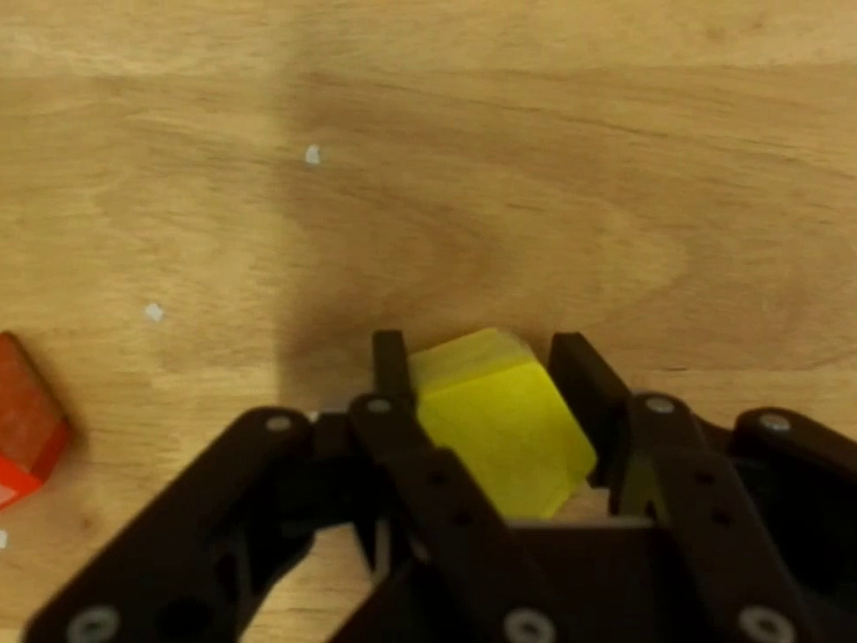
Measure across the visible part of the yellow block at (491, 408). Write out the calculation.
Real span ≈ 4.7 cm
Opposite edges: (445, 342), (560, 507)
Span in the image = sqrt((560 - 445)^2 + (507 - 342)^2) = 201 px
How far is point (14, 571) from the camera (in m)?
0.182
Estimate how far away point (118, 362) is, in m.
0.171
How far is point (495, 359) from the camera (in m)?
0.145
